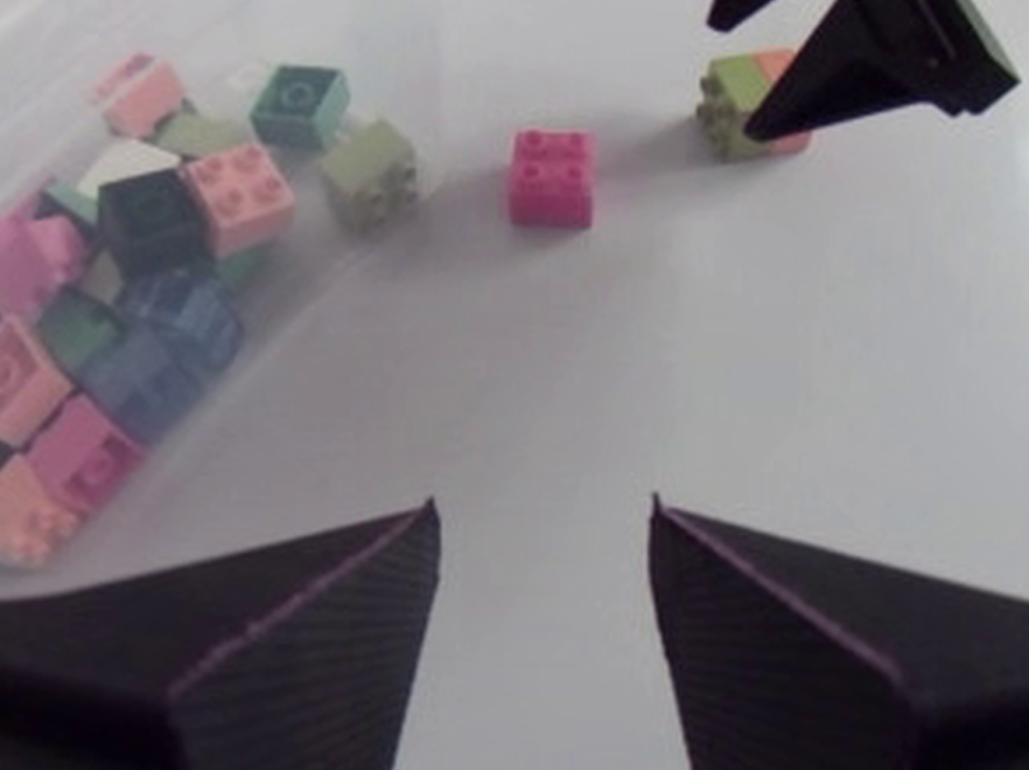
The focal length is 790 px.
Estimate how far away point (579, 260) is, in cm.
29.6
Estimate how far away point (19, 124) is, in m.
0.12
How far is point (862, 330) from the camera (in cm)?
27.9
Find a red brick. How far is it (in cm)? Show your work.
Pixel: (554, 173)
Endpoints: (549, 131), (549, 229)
Apparent span = 229 - 131 = 98 px
Real span ≈ 3.8 cm
Depth = focal length * real span / apparent span = 790 * 3.8 / 98 = 30.6 cm
